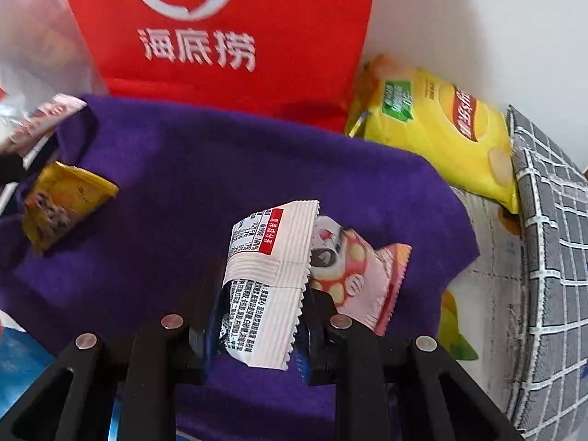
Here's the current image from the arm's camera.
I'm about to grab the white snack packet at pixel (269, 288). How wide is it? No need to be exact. about 3 centimeters
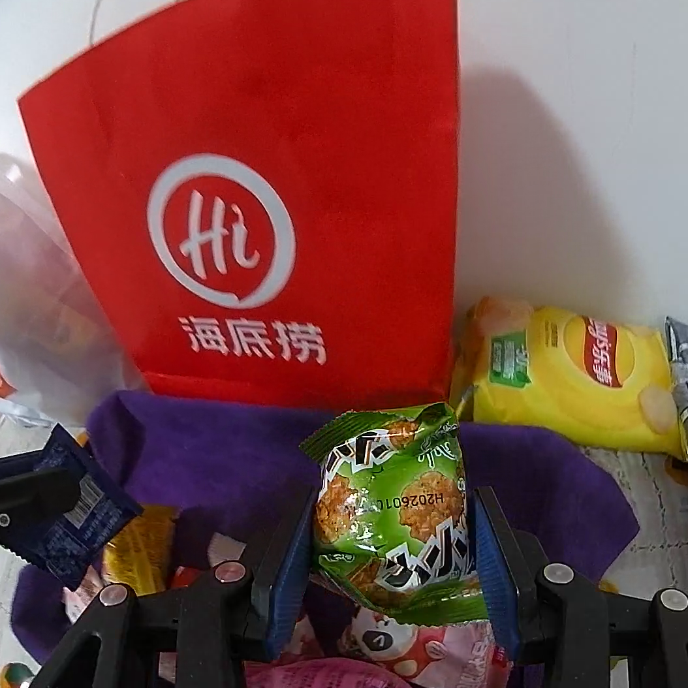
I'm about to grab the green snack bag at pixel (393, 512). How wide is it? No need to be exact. about 4 centimeters
